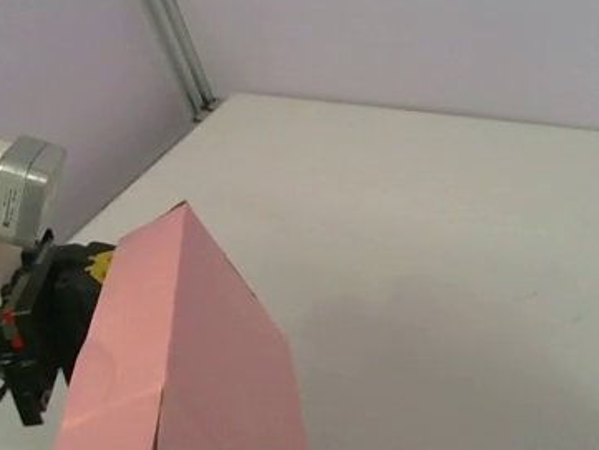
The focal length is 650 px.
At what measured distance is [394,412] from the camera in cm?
48.3

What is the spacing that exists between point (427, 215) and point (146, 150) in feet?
1.644

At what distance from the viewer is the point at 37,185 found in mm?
279

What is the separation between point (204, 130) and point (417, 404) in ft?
1.787

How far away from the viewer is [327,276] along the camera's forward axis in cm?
61.6

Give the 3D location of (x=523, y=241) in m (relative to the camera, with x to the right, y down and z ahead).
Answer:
(0.192, 0.015, 0.581)

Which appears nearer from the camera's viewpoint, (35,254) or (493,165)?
(35,254)

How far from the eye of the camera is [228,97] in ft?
3.319

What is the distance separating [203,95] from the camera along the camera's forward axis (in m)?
1.028

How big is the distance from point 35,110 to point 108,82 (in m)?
0.123

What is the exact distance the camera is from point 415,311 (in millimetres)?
552

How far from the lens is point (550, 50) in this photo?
650 millimetres

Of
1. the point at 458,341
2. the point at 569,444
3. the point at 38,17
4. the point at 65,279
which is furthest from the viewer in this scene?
the point at 38,17

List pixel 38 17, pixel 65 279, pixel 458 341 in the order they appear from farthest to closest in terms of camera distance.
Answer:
pixel 38 17 > pixel 458 341 > pixel 65 279

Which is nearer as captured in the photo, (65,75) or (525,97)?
(525,97)

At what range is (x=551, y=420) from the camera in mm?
446

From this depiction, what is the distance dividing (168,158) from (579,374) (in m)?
0.589

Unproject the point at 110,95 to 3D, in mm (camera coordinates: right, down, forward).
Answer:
(-270, -184, 917)

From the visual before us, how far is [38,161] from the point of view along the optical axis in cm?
28.4

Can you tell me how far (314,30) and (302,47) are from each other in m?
0.033

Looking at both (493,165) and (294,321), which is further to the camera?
(493,165)

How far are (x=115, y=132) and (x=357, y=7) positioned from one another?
389 millimetres

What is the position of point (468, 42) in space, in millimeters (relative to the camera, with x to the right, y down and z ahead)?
(171, -185, 697)
